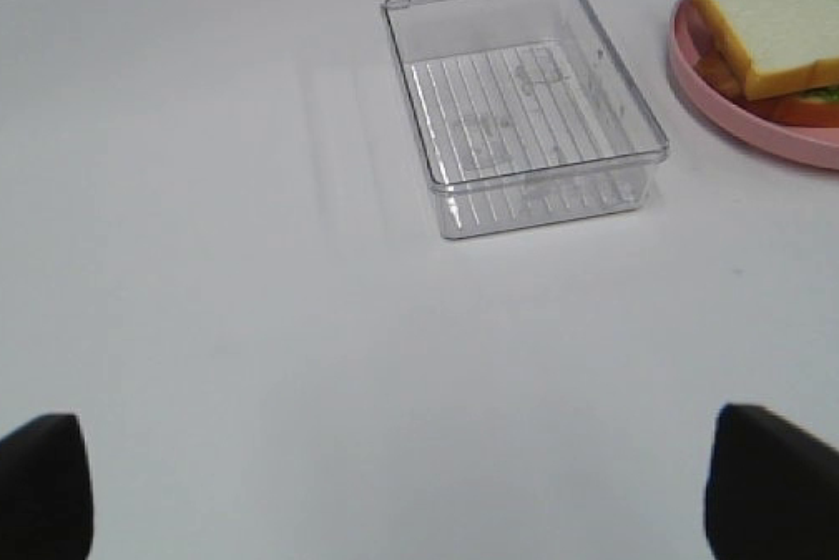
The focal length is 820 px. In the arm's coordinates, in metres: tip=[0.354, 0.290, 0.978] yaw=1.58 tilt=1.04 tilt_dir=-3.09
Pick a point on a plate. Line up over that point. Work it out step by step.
Plate: at (826, 147)
Where the gripper would land: below the picture
Offset right in the picture ≈ 0.239 m
Offset up in the picture ≈ 0.294 m
Picture right, in the arm's axes = (cos(yaw), sin(yaw)) = (cos(1.58), sin(1.58)) = (-0.009, 1.000)
Picture up, in the arm's axes = (-sin(yaw), cos(yaw)) = (-1.000, -0.009)
Move = offset right · picture right + offset up · picture up = 0.239 · (-0.009, 1.000) + 0.294 · (-1.000, -0.009) = (-0.296, 0.236) m
New position = tip + move = (0.354, 0.290) + (-0.296, 0.236) = (0.058, 0.526) m
Distance to move = √((-0.296)² + 0.236²) = 0.379 m
Already lined up (within 0.02 m)? 0.379 ≥ 0.02, so no
